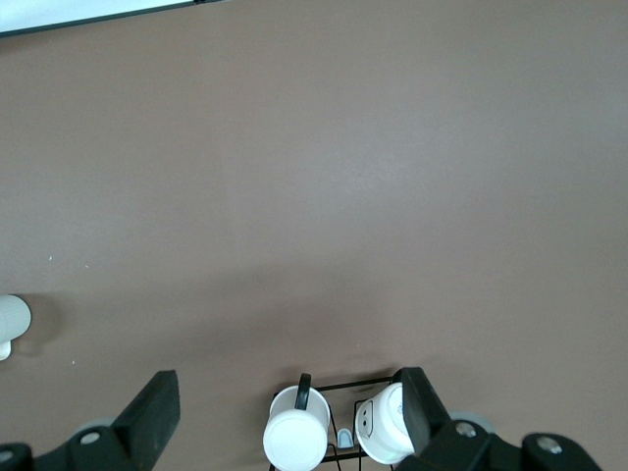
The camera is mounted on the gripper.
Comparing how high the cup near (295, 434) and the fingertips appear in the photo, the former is lower.
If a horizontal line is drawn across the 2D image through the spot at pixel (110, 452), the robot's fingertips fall above it.
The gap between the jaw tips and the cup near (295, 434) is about 16 inches.
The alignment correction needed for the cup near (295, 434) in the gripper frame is 1 inch to the left and 10 inches down.
